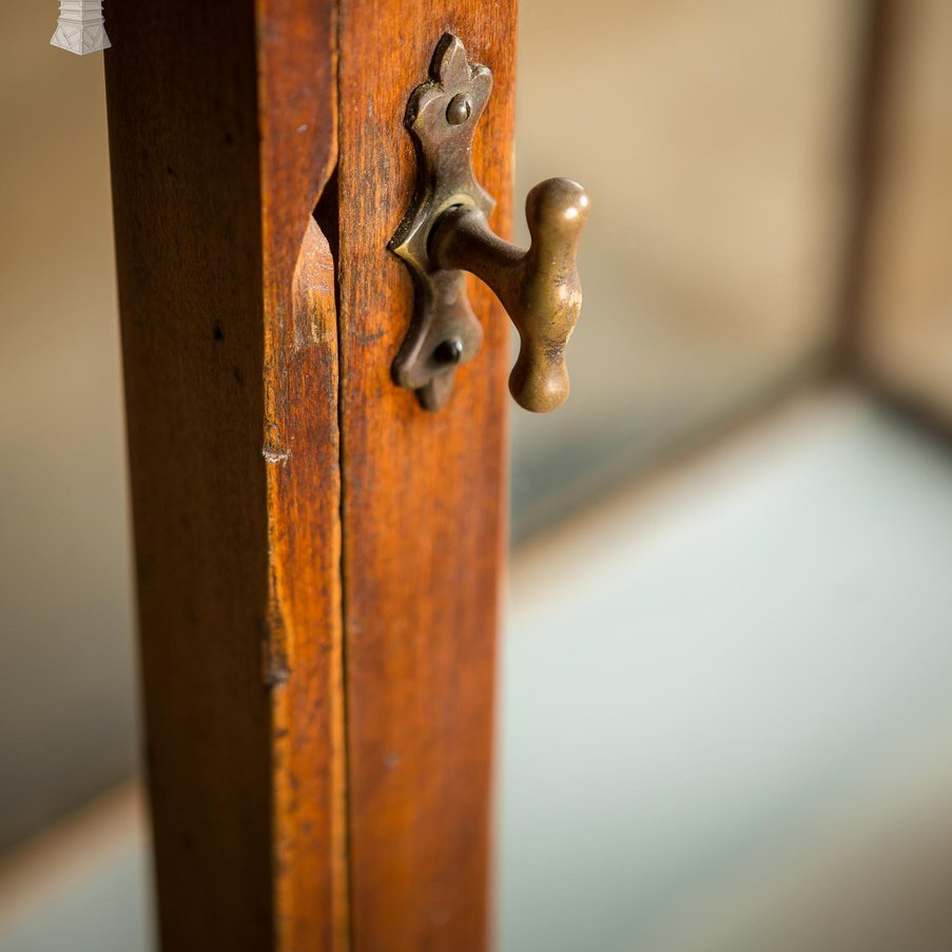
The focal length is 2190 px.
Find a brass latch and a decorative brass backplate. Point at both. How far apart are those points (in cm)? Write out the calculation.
Brass latch: at (478, 251), depth ≈ 31.5 cm
Decorative brass backplate: at (432, 197), depth ≈ 31.7 cm
Difference across the image ≈ 1.0 cm
Depth difference = 31.7 - 31.5 = 0.2 cm
Total distance = √(difference across the image² + depth difference²) = √(1.0² + 0.2²) = 1.0 cm
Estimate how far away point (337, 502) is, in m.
0.334
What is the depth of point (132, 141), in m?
0.318
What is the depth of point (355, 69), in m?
0.298
